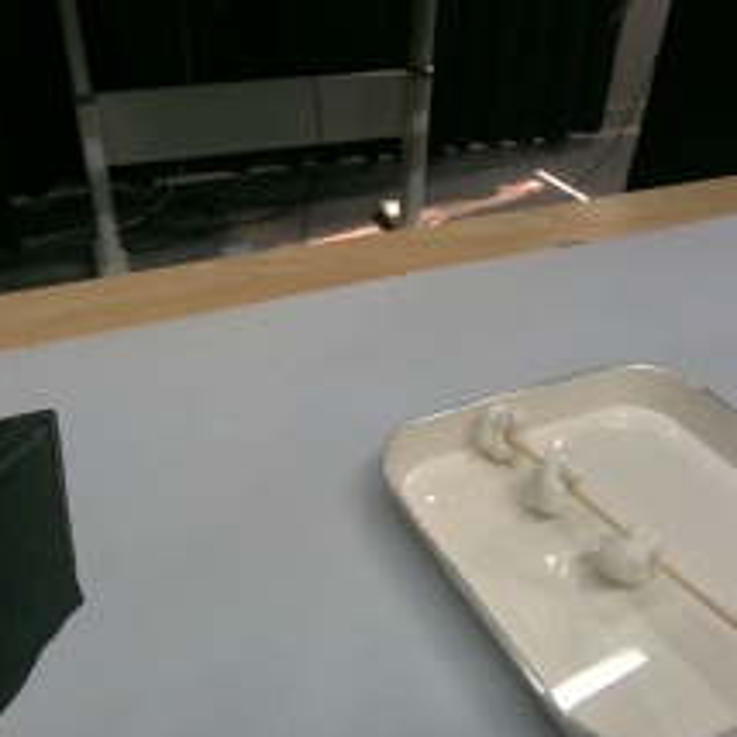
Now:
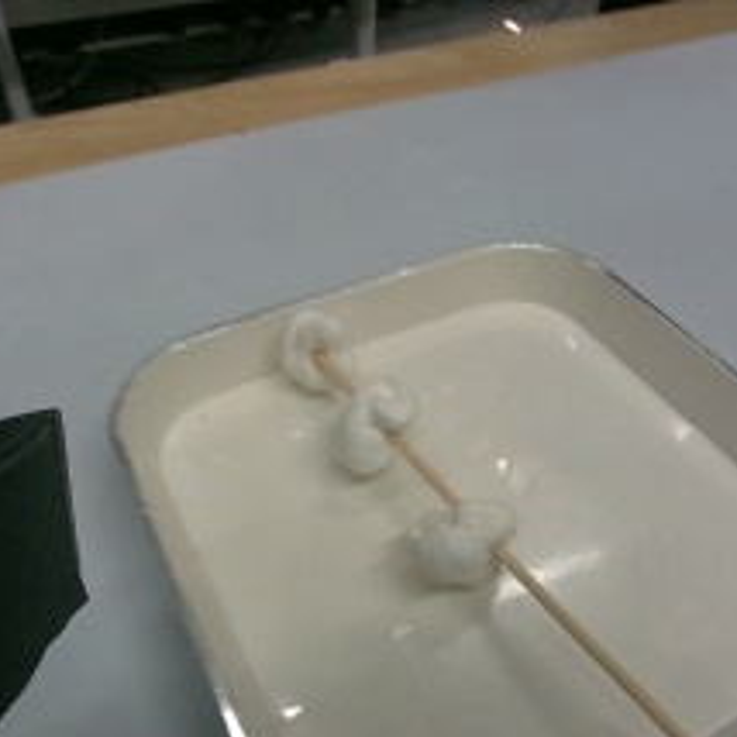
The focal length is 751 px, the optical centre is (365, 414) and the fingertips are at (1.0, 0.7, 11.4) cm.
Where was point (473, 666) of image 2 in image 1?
[639, 634]
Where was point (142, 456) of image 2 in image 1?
[398, 496]
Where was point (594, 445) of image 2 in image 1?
[703, 504]
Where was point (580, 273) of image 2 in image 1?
[681, 387]
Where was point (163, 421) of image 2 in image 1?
[403, 475]
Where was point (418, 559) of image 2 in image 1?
[599, 565]
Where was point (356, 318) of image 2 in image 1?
[529, 410]
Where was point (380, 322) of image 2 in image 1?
[542, 414]
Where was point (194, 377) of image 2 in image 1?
[422, 445]
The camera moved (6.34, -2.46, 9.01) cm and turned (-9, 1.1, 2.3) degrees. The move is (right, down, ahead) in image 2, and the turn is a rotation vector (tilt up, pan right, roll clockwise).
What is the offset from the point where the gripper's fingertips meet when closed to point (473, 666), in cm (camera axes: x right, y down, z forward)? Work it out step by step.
Same point in image 1: (639, 634)
Lens distortion: small
Without the rotation = (639, 634) rotated by (9, -1.1, -2.3) degrees = (620, 499)
Shift in y = 499 - 666 = -167 px
Pixels from centre = 499 - 414 = 85 px
Depth = (focal length * move down - pixels from centre * move ahead) / shift = (751 * (-2.46) - 85 * 9.01) / (-167) = (-1847.46 - 765.85) / (-167) = -2613.31 / (-167) = 15.6 cm
Right of the camera = (x - centre x) * depth / focal length = (473 - 365) * 15.6 / 751 = 2.2 cm
Down from the camera = (y - centre y) * depth / focal length = (666 - 414) * 15.6 / 751 = 5.2 cm
Offset = (right, down, depth) - fingertips = (2.2, 5.2, 15.6) - (1.0, 0.7, 11.4) = (1.2, 4.5, 4.2) cm
Would the fingertips close on that exact spot? no
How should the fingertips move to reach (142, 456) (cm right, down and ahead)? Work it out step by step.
Same point in image 1: (398, 496)
Lens distortion: small
Without the rotation = (398, 496) rotated by (9, -1.1, -2.3) degrees = (384, 377)
Shift in x = 384 - 142 = 242 px
Pixels from centre = 384 - 365 = 19 px
Depth = (focal length * move right - pixels from centre * move ahead) / shift = (751 * 6.34 - 19 * 9.01) / 242 = (4761.34 - 171.19) / 242 = 4590.15 / 242 = 19.0 cm
Right of the camera = (x - centre x) * depth / focal length = (142 - 365) * 19.0 / 751 = -5.6 cm
Down from the camera = (y - centre y) * depth / focal length = (456 - 414) * 19.0 / 751 = 1.1 cm
Offset = (right, down, depth) - fingertips = (-5.6, 1.1, 19.0) - (1.0, 0.7, 11.4) = (-6.6, 0.4, 7.6) cm
Would the fingertips close on that exact spot? no
